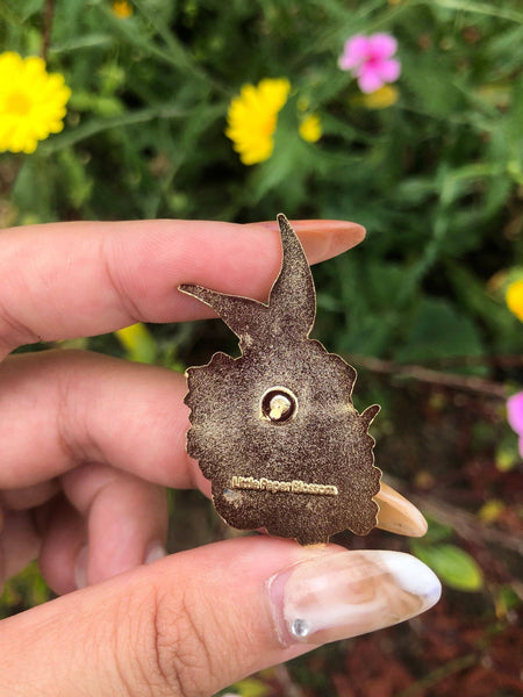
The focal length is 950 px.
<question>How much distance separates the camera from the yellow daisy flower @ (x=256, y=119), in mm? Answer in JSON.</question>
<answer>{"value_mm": 388}</answer>
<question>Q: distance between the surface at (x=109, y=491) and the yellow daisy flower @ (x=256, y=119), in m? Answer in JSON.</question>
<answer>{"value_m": 0.160}</answer>
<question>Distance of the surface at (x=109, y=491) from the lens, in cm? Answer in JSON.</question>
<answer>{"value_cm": 35.7}</answer>
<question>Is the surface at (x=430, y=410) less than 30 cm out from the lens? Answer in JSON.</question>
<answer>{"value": false}</answer>
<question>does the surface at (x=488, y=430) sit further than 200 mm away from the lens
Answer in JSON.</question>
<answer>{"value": true}</answer>
